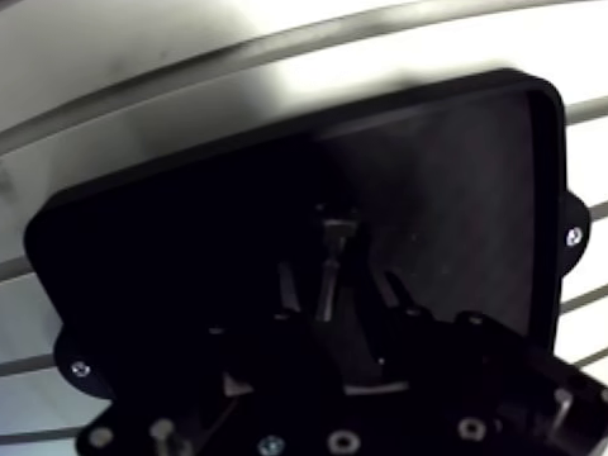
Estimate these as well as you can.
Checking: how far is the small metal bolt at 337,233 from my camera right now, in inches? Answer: 6.5 inches
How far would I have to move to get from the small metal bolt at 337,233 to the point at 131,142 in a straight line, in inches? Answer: 3.1 inches
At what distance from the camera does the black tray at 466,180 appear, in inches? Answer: 6.9 inches
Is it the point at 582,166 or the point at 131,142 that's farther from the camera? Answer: the point at 582,166
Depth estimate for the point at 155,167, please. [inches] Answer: 6.2 inches
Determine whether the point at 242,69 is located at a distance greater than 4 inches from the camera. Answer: yes
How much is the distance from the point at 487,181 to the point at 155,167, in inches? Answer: 4.8 inches
